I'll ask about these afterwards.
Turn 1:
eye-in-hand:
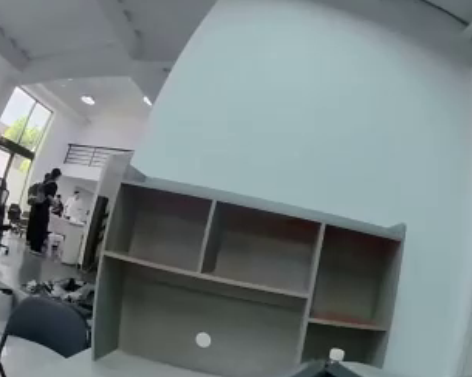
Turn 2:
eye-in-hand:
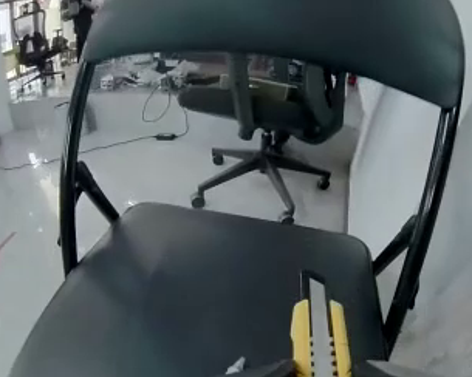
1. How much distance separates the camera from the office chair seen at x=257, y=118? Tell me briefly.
Estimated at 0.814 m.
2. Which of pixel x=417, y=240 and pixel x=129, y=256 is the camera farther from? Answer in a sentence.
Pixel x=129, y=256 is further away.
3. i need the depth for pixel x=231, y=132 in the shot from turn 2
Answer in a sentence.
It's about 1.536 m away.
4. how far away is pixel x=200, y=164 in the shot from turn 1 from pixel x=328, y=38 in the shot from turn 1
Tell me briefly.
Approximately 0.804 m.
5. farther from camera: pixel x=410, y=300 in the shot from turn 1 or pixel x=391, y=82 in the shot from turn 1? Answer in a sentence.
Pixel x=391, y=82 in the shot from turn 1 is further.
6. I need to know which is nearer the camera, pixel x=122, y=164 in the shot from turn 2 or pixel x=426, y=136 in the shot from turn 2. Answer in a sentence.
Pixel x=426, y=136 in the shot from turn 2 is closer.
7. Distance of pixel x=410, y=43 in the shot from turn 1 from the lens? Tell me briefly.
0.939 m or so.
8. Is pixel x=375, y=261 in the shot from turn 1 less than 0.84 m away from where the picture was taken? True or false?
True
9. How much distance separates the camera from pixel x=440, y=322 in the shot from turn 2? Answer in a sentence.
It's about 0.228 m away.
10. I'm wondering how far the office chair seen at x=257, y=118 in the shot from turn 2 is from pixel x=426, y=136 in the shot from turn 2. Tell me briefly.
Roughly 0.531 m in a straight line.
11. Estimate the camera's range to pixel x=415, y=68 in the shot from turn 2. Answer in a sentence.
That's 0.187 m.
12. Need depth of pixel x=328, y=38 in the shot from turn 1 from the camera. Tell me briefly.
0.982 m or so.
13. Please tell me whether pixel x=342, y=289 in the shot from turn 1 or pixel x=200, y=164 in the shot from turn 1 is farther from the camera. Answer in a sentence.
It would be pixel x=200, y=164 in the shot from turn 1.
